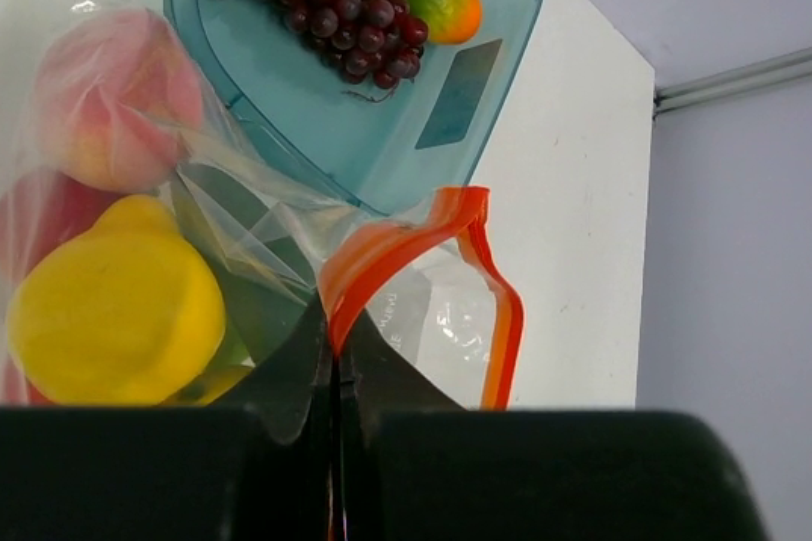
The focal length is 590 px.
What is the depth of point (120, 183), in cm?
26.2
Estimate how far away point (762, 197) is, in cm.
76.8
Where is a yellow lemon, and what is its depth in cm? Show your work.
Pixel: (115, 321)
Edges: (61, 246), (174, 392)
Size in the image = √((174 − 61)² + (392 − 246)²) = 185 px
Physical size ≈ 6.8 cm
Distance from the camera = focal length × physical size / size in the image = 590 × 6.8 / 185 = 21.7 cm
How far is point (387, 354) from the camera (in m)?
0.103
